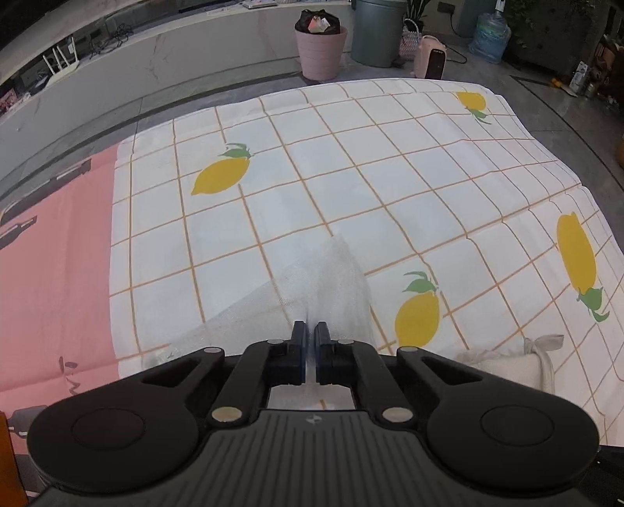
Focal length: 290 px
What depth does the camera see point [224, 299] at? ~17.2cm
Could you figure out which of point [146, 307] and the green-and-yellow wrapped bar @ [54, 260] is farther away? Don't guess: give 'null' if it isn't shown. null
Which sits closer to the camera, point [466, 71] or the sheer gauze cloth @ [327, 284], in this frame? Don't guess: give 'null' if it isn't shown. the sheer gauze cloth @ [327, 284]
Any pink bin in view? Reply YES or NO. YES
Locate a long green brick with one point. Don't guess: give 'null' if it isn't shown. null
